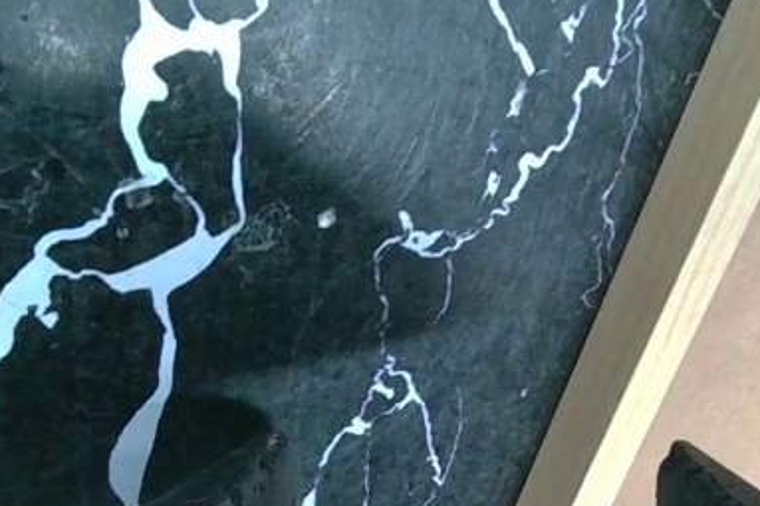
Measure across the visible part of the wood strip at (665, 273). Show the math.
Physical span ≈ 1.9 cm
Endpoints: (626, 255), (710, 295)
Span in pixels = sqrt((710 - 626)^2 + (295 - 255)^2) = 93 px
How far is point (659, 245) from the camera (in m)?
0.17
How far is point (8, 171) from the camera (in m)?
0.10
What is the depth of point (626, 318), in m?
0.18
